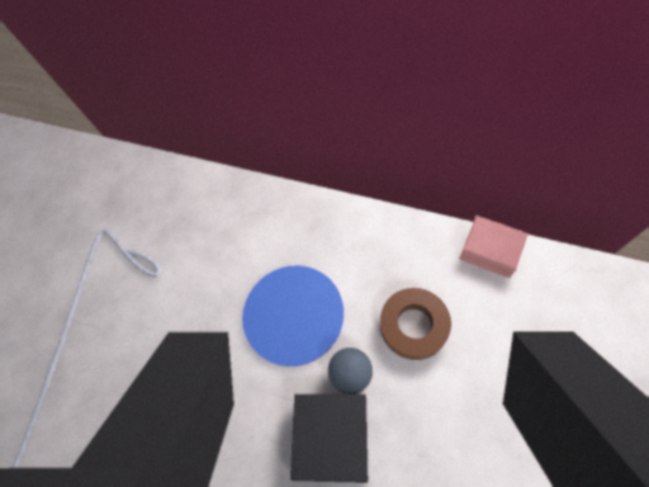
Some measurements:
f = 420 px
Prompt: distance from the block at (493,246) to the box at (330,438)?
[A] 142 millimetres
[B] 228 millimetres
Response: [B]

Prompt: Give an estimate of the distance between the coaster at (293,316) and point (309,318).
Response: 17 millimetres

Prompt: What's the distance from my viewpoint to point (360,214)?
[A] 209 millimetres
[B] 455 millimetres
Response: [B]

